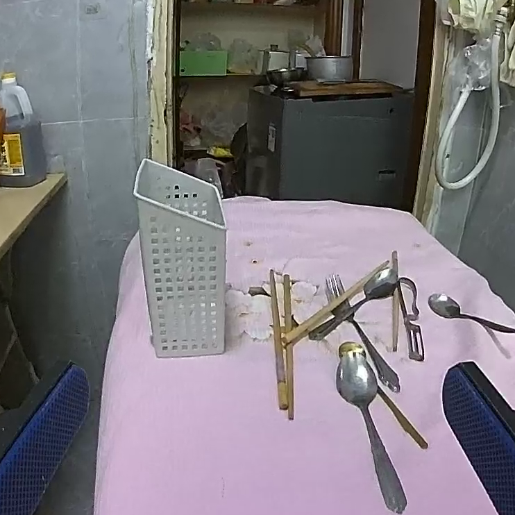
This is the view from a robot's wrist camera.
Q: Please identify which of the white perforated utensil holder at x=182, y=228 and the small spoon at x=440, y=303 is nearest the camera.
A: The white perforated utensil holder
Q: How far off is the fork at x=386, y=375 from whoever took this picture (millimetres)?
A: 391 mm
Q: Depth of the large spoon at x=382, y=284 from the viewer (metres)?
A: 0.52 m
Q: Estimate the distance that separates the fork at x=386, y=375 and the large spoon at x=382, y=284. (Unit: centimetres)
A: 15 cm
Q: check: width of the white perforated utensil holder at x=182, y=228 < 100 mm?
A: Yes
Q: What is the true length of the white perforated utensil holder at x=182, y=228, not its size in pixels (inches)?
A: 8 in
